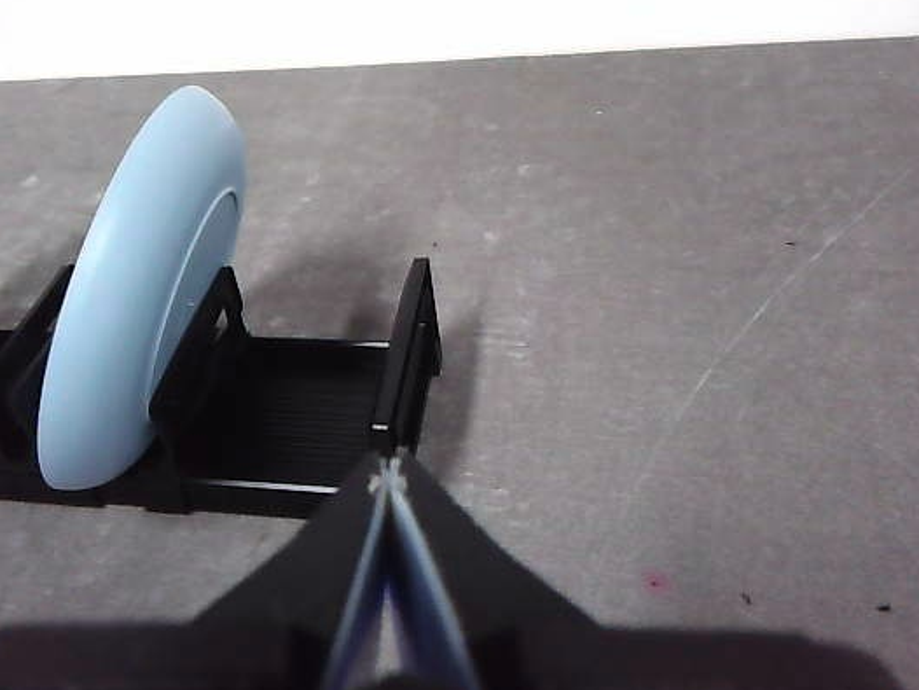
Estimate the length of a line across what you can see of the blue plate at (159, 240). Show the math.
Real span ≈ 18.0 cm
Edge pixels: (54, 487), (220, 104)
Span in pixels = sqrt((220 - 54)^2 + (487 - 104)^2) = 417 px
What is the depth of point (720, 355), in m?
0.43
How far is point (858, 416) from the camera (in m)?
0.39
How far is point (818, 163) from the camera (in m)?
0.55
